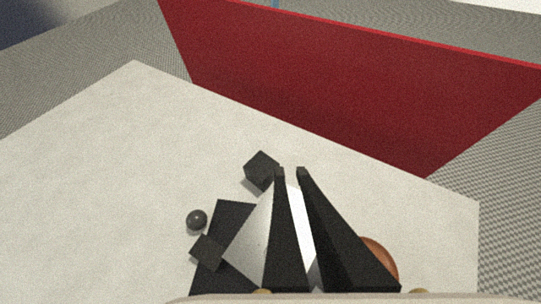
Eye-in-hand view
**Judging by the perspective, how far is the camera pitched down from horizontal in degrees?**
56 degrees

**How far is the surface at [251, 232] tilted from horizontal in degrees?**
0 degrees

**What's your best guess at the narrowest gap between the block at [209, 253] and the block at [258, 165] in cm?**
14.2 cm

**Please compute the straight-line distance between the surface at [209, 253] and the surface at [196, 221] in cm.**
6.7 cm

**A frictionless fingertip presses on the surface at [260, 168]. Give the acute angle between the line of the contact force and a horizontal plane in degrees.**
90 degrees

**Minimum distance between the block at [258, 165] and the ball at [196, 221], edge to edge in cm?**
12.1 cm

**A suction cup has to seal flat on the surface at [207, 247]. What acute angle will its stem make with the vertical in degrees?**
0 degrees

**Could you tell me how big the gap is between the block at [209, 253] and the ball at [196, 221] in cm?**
1.2 cm

